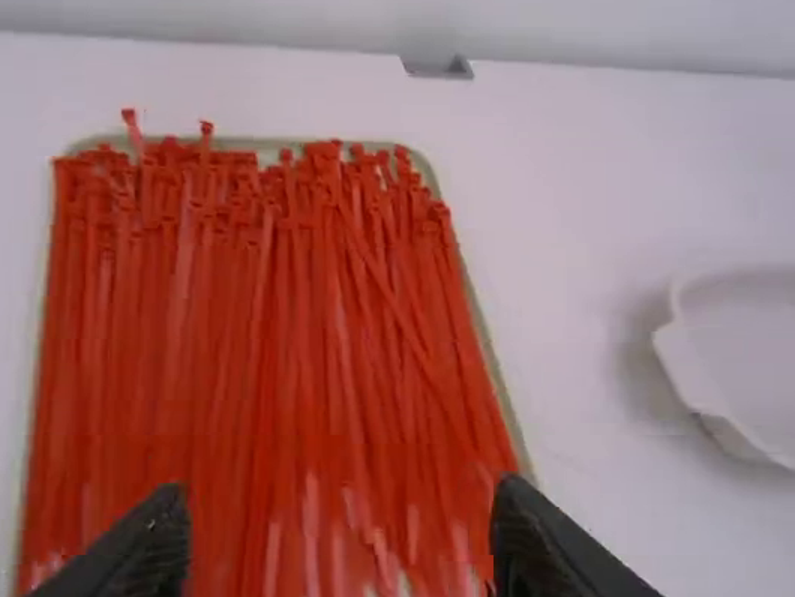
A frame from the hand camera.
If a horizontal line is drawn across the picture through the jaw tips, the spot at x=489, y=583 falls below it.
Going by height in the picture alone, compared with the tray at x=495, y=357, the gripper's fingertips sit lower.
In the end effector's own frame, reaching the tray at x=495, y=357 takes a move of 97mm right, 121mm down and 240mm forward.
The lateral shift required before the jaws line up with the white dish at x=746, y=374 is 281mm right.
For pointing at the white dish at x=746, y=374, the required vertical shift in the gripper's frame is down.
